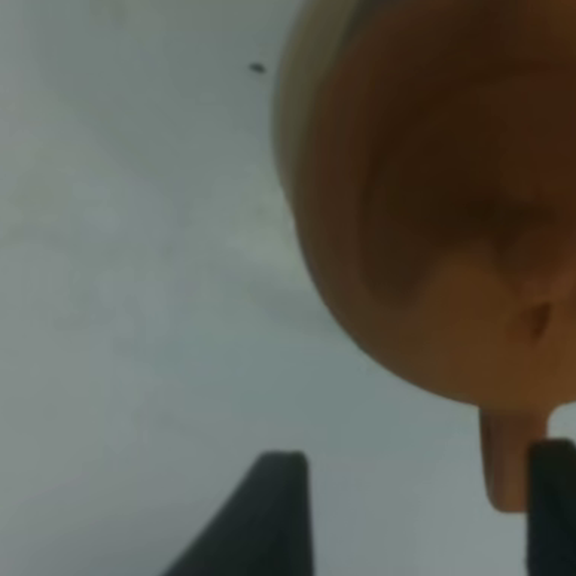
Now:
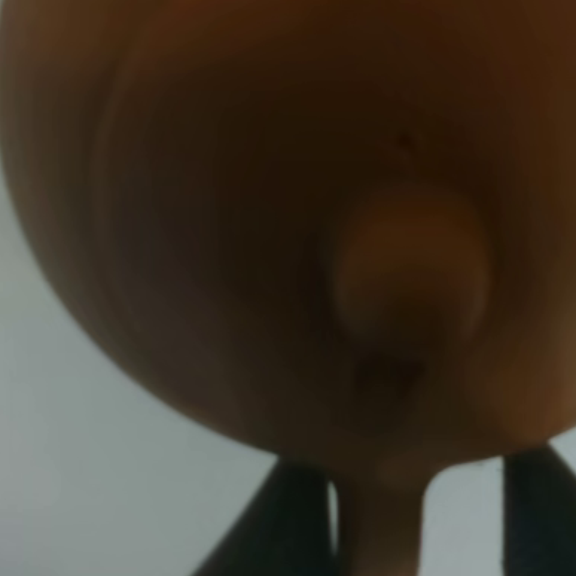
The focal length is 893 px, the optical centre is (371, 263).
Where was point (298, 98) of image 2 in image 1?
[480, 171]
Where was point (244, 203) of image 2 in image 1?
[450, 232]
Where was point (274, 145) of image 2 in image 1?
[467, 197]
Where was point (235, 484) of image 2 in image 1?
[402, 483]
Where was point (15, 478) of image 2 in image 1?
[239, 484]
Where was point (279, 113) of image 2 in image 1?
[469, 180]
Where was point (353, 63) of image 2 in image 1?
[510, 150]
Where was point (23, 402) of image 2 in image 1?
[249, 421]
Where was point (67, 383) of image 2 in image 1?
[281, 404]
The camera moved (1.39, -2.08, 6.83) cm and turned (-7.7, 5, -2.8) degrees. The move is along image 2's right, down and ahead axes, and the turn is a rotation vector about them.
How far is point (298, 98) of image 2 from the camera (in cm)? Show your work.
Match in image 1: (480, 171)
Lens distortion: small
With the camera's turn undone = (480, 171) rotated by (7.7, -5, 2.8) degrees = (410, 52)
Shift in x = 410 − 298 = 112 px
Pixels from centre = 410 − 371 = 39 px
Depth = (focal length × move right − pixels from centre × move ahead) / shift = (893 × 1.39 − 39 × 6.83) / 112 = (1241.27 − 266.37) / 112 = 974.9 / 112 = 8.7 cm
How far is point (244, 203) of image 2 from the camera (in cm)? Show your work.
Match in image 1: (450, 232)
Lens distortion: small
With the camera's turn undone = (450, 232) rotated by (7.7, -5, 2.8) degrees = (377, 113)
Shift in x = 377 − 244 = 133 px
Pixels from centre = 377 − 371 = 6 px
Depth = (focal length × move right − pixels from centre × move ahead) / shift = (893 × 1.39 − 6 × 6.83) / 133 = (1241.27 − 40.98) / 133 = 1200.29 / 133 = 9.0 cm
